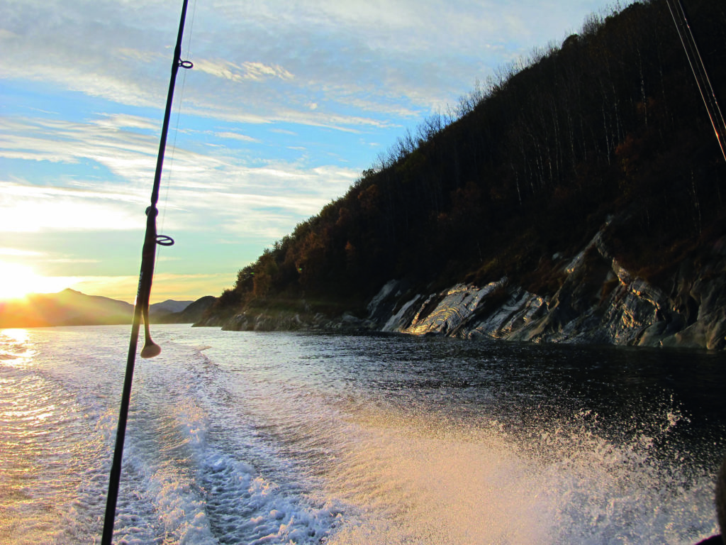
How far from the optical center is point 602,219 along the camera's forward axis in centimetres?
3919

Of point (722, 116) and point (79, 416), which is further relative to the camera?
point (79, 416)

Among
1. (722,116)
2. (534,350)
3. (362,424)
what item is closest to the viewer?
(722,116)

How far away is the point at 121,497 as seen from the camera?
7828 mm

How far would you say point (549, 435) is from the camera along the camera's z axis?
33.4ft

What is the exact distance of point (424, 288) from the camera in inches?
2400

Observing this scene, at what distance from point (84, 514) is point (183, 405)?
26.7ft

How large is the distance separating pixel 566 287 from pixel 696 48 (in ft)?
98.5

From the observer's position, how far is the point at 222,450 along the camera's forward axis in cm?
1027

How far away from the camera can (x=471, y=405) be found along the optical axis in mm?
13578

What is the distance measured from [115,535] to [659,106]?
49934mm

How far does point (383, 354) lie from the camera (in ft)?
93.9

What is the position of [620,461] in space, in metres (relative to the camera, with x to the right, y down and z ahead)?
(4.62, 3.40, 8.38)

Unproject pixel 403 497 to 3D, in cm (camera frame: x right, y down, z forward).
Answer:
(66, 361, 750)

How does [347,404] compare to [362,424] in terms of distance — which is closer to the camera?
[362,424]

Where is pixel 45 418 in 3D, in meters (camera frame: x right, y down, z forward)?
(-9.13, 4.18, 13.38)

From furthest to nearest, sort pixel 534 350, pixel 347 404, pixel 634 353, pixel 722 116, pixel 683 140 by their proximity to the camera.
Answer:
pixel 683 140 → pixel 534 350 → pixel 634 353 → pixel 347 404 → pixel 722 116

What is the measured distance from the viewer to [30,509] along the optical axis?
727cm

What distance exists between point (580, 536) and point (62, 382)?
20206mm

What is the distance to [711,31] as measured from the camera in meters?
43.1

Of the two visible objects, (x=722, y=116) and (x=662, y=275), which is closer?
(x=722, y=116)

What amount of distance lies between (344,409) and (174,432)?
465 centimetres

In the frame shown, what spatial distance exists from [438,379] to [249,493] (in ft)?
38.0
